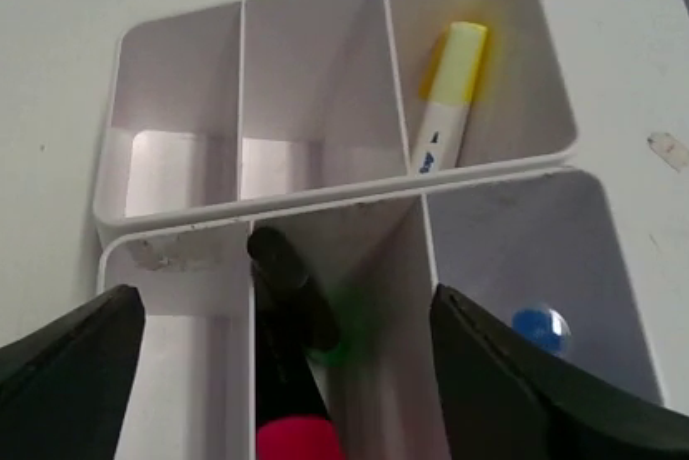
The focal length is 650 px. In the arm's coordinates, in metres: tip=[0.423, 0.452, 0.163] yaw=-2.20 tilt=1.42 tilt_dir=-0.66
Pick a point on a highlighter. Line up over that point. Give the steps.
Highlighter: pixel (439, 138)
Where the gripper would land: (252, 373)
Gap right in the picture ≈ 0.068 m
Gap up in the picture ≈ 0.102 m
Picture right, in the arm's axes = (cos(yaw), sin(yaw)) = (cos(-2.20), sin(-2.20)) = (-0.589, -0.808)
Picture up, in the arm's axes = (-sin(yaw), cos(yaw)) = (0.808, -0.589)
Move = gap right × picture right + gap up × picture up = 0.068 × (-0.589, -0.808) + 0.102 × (0.808, -0.589) = (0.042, -0.115) m
New position = tip + move = (0.423, 0.452) + (0.042, -0.115) = (0.465, 0.337) m
Length of the move = √(0.042² + (-0.115)²) = 0.122 m
Already lined up (within 0.02 m)? 0.122 ≥ 0.02, so no
